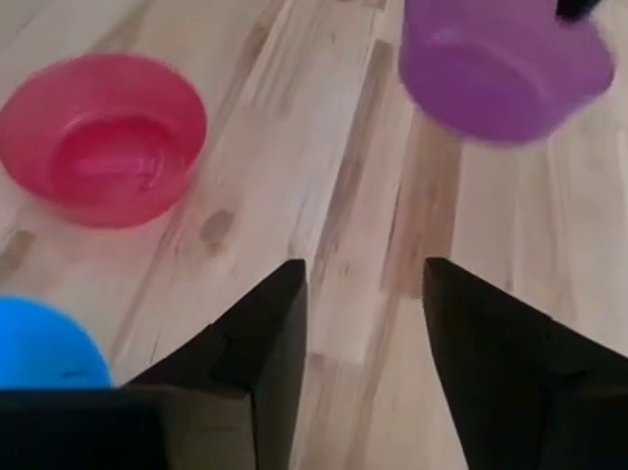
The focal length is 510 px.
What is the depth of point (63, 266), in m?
0.294
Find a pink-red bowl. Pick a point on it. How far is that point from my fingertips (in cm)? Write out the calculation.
Where the fingertips would meet: pixel (375, 280), depth ≈ 10.9 cm
Pink-red bowl: pixel (102, 120), depth ≈ 34.8 cm
Ahead = object depth − fingertip depth = 34.8 − 10.9 = 23.9 cm
Right of the fingertips ≈ -16.5 cm
Down from the fingertips ≈ -6.9 cm
Total distance = √(ahead² + right² + down²) = √(23.9² + (-16.5)² + (-6.9)²) = 29.9 cm
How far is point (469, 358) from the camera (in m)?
0.081
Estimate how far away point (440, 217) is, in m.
0.357
